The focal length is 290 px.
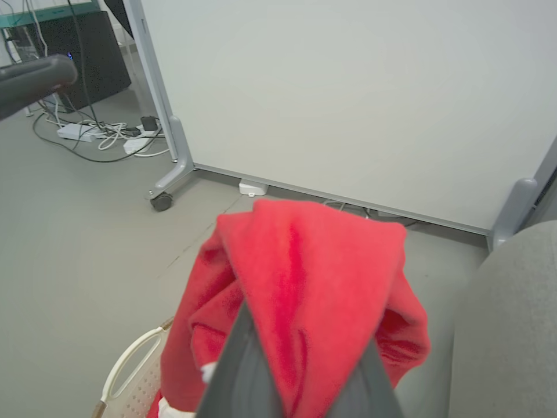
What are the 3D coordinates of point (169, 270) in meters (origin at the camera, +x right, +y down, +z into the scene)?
(-0.275, 0.157, 0.745)

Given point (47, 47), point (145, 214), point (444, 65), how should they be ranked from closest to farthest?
1. point (444, 65)
2. point (145, 214)
3. point (47, 47)

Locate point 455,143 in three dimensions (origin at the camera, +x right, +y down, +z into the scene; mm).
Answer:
(378, -140, 577)

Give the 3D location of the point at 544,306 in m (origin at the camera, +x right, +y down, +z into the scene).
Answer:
(0.266, 0.098, 0.256)

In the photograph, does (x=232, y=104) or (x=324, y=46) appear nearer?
(x=324, y=46)

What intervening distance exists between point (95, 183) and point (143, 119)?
1.378 ft

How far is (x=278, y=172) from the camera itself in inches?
33.67

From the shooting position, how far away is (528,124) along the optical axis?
0.491 m

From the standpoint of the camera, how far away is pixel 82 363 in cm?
58.0

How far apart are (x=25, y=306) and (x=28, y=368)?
0.570 feet

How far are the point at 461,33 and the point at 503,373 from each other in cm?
52.4

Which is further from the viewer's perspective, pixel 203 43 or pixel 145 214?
pixel 145 214

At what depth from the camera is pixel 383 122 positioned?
0.620 m

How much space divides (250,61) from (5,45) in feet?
4.761

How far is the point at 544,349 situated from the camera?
0.229 metres

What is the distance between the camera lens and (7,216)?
3.175 ft

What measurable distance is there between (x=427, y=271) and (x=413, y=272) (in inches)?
1.40

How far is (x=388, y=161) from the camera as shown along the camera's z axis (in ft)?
2.207

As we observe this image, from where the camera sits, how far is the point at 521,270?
12.14 inches

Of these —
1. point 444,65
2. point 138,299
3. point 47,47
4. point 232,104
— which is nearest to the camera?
point 444,65

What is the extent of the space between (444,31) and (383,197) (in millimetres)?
394

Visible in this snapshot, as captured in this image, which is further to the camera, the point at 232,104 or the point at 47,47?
the point at 47,47

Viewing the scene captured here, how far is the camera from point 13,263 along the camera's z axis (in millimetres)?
803
